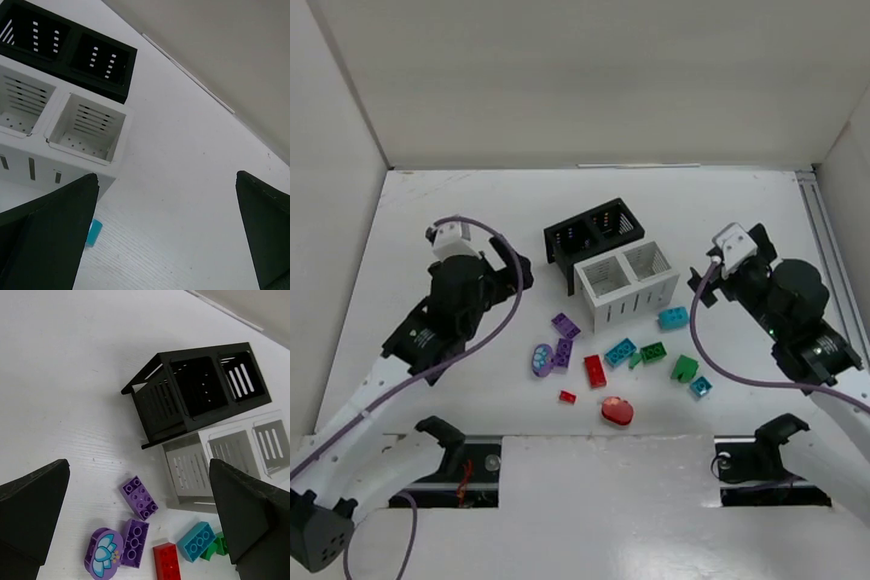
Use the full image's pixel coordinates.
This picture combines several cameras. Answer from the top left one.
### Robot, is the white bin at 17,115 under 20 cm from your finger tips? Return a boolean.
false

